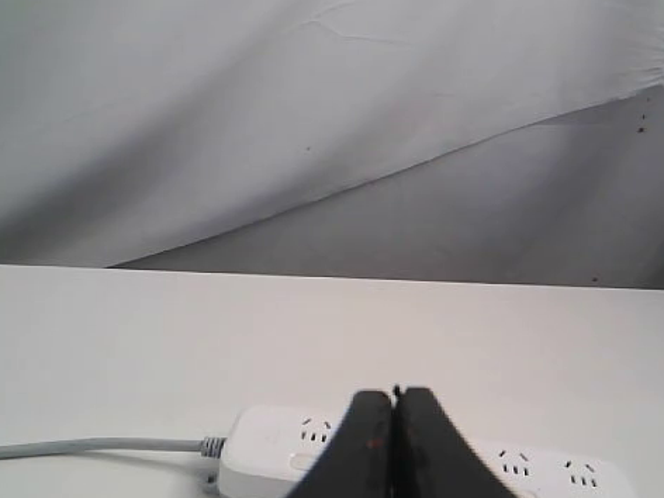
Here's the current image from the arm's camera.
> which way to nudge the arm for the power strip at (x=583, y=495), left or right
Right
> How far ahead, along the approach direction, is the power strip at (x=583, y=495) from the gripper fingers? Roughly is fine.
236 mm
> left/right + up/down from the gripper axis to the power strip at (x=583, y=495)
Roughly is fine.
Right: 113 mm, down: 188 mm
